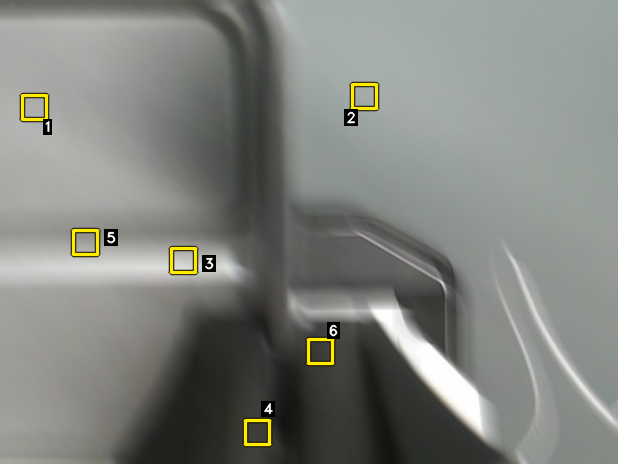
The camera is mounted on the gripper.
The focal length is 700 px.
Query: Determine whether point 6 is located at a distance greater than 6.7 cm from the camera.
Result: yes
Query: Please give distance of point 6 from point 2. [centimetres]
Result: My estimate is 80.8 cm.
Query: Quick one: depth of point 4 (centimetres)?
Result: I'd estimate 7.8 cm.
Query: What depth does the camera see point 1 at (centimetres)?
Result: I'd estimate 11.3 cm.
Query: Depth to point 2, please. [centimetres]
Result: Close to 88.5 cm.
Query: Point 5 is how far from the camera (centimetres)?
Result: It's 12.6 cm away.
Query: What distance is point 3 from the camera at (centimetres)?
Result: It's roughly 12.6 cm from the lens.
